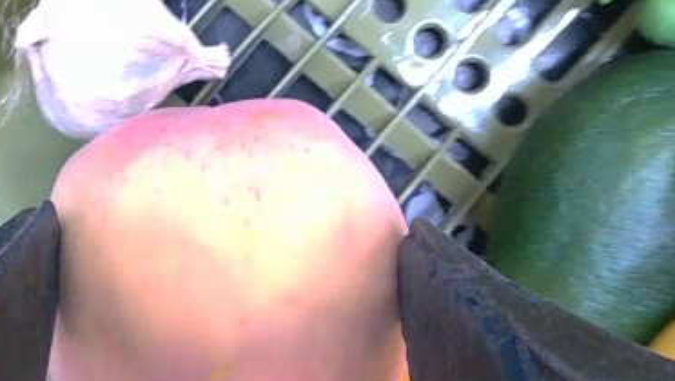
Tell me the distance from the camera to point x=539, y=185. (in meters)
0.196 m

I'm checking: point x=427, y=323 further than 0.2 m from the camera?
no

Work out how far point x=9, y=341 is from the camera's viewpoint. (in meters)
0.108 m

Guess how far point x=253, y=144 is from the lens. (in meters)
0.139 m

